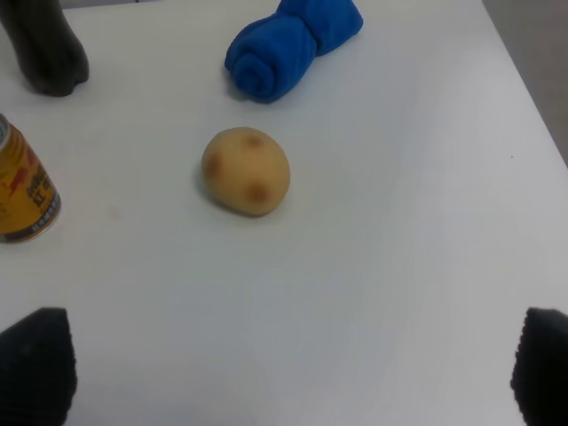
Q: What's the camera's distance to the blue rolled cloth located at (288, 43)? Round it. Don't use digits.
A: Forty-nine centimetres.
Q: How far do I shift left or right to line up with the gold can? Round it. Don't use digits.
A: Nineteen centimetres to the left.
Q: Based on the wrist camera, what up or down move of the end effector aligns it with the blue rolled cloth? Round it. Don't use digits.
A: Three centimetres up.
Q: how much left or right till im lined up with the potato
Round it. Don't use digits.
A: Three centimetres to the left.
